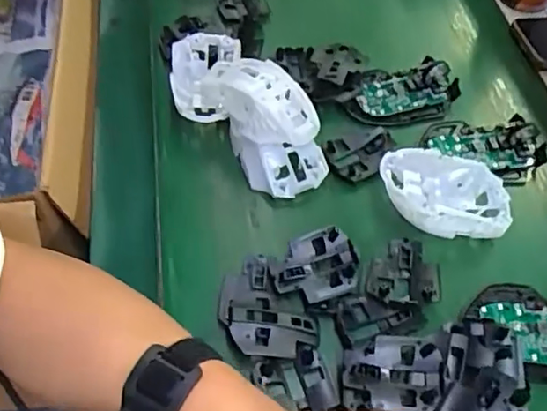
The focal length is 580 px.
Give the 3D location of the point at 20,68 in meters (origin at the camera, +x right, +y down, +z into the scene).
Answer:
(-0.278, -0.151, 0.629)

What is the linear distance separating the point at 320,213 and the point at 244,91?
4.83 inches

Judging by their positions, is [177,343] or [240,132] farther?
[240,132]

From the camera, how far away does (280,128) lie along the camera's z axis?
49.3 cm

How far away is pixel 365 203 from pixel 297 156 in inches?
2.80

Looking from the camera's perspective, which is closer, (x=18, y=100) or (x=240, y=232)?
(x=240, y=232)

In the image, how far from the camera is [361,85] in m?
0.571

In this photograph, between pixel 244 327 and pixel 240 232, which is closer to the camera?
pixel 244 327

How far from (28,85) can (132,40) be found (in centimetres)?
11.9

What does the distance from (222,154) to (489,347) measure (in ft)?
0.929

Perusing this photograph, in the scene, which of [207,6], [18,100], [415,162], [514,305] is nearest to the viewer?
[514,305]

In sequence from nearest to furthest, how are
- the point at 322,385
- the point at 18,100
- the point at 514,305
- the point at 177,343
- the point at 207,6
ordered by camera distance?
the point at 177,343, the point at 322,385, the point at 514,305, the point at 18,100, the point at 207,6

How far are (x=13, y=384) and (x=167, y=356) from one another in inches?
4.47

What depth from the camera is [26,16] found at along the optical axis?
0.681m

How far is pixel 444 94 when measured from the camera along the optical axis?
579 millimetres

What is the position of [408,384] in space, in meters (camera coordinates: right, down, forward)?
(0.091, 0.122, 0.398)

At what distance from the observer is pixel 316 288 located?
0.440 m

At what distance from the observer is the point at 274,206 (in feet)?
1.643

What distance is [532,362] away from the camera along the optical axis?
0.423m

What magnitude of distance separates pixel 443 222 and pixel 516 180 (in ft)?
0.326

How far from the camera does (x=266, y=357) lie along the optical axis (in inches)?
15.83

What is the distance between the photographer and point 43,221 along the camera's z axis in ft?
1.590

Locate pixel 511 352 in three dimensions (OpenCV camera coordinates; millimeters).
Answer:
(166, 102, 413)
